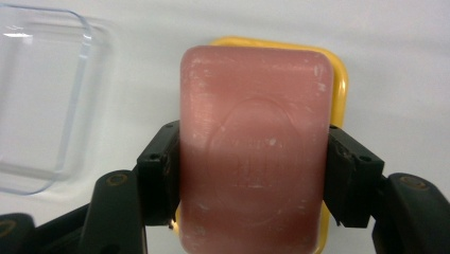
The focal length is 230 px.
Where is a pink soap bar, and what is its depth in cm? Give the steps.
Pixel: (257, 91)
Endpoints: (180, 150), (325, 150)
Span in the image = 325 − 180 = 145 px
Physical span ≈ 4.5 cm
Depth = focal length × physical span / span in the image = 230 × 4.5 / 145 = 7.1 cm
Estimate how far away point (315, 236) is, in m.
0.074
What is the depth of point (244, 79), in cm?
6.5
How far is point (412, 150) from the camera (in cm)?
16.3
